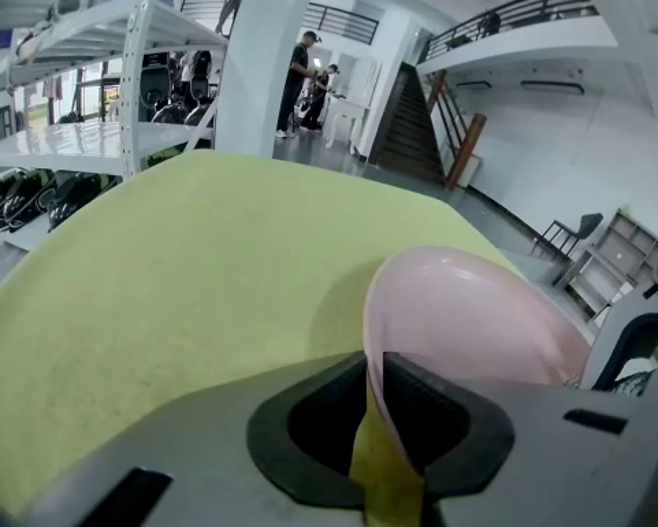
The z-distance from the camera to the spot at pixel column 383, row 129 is 8 ft.
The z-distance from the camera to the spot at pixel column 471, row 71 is 8 ft.
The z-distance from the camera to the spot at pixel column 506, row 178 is 8 ft.
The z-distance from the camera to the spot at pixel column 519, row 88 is 6 ft.
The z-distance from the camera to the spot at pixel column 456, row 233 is 1 ft.
